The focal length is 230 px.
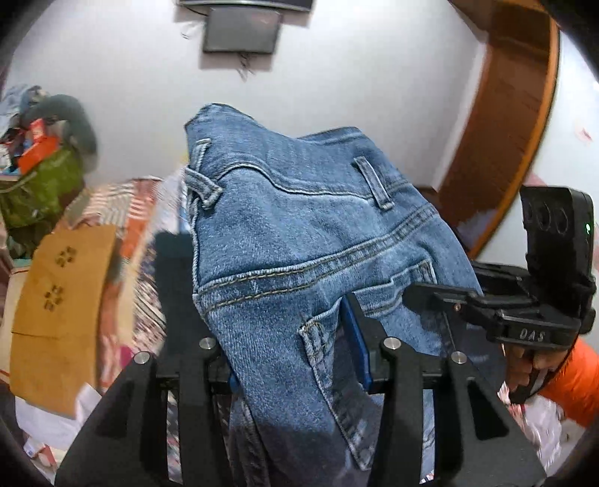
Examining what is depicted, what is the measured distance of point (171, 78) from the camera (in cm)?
88.8

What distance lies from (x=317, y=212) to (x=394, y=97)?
1826 mm

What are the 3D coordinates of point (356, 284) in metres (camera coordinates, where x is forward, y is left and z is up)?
(0.124, -0.031, -0.023)

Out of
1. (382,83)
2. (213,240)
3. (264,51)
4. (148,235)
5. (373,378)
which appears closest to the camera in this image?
(373,378)

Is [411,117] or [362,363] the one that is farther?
[411,117]

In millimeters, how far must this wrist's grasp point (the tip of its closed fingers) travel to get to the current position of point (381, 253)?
62

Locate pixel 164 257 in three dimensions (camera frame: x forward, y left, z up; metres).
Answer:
(0.399, 0.268, -0.030)

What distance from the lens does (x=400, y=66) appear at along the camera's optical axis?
1.225m

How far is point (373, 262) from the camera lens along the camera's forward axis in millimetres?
137

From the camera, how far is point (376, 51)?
1.108 meters

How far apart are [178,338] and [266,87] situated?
1.360 meters

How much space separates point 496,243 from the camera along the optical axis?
1.130 metres

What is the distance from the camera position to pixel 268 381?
0.077 meters

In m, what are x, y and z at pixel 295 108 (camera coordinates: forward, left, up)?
(1.294, 0.030, 0.850)

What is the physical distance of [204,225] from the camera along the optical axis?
0.104 meters

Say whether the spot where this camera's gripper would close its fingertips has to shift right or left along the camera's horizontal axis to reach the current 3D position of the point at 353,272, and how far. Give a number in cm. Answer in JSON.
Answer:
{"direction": "right", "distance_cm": 3.0}

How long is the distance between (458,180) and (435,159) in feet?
1.103

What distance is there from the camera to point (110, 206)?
0.599 metres

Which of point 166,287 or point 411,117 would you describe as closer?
point 166,287

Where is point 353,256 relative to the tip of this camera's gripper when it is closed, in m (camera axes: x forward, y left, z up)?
(0.002, -0.032, 0.027)

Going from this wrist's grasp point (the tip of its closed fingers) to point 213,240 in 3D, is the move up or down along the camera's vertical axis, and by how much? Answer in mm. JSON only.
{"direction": "up", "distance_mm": 35}

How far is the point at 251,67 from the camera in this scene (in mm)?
1019

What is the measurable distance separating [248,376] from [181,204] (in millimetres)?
550

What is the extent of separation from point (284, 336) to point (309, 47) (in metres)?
1.523

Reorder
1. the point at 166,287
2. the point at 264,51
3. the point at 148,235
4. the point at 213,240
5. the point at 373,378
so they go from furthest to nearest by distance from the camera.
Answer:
the point at 264,51
the point at 148,235
the point at 166,287
the point at 213,240
the point at 373,378

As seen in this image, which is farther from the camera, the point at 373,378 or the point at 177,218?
the point at 177,218

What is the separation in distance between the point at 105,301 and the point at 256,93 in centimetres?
129.1
